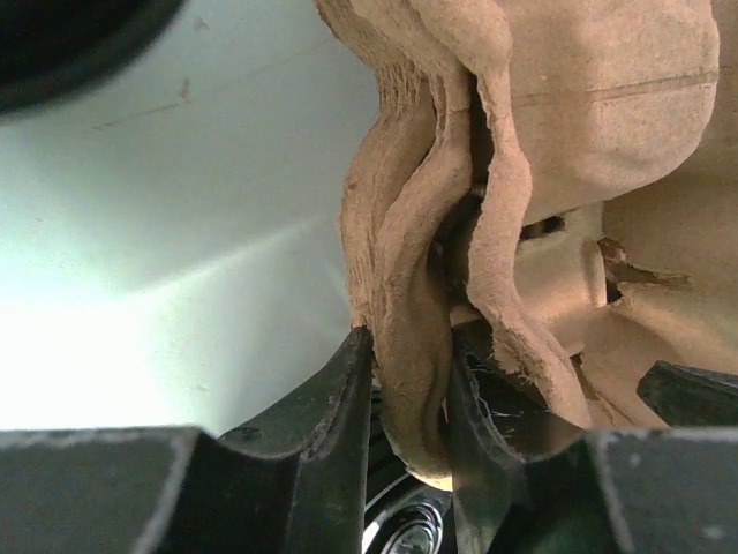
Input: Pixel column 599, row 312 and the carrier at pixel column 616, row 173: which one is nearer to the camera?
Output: The carrier at pixel column 616, row 173
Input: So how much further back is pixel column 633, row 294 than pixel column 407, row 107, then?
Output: About 3.3 cm
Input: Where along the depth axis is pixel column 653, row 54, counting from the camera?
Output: About 7.8 cm
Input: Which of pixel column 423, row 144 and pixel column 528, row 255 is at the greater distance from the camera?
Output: Pixel column 528, row 255
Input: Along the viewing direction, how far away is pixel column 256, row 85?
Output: About 16.4 cm
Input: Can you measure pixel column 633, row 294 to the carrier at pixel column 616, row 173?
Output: About 7.0 cm
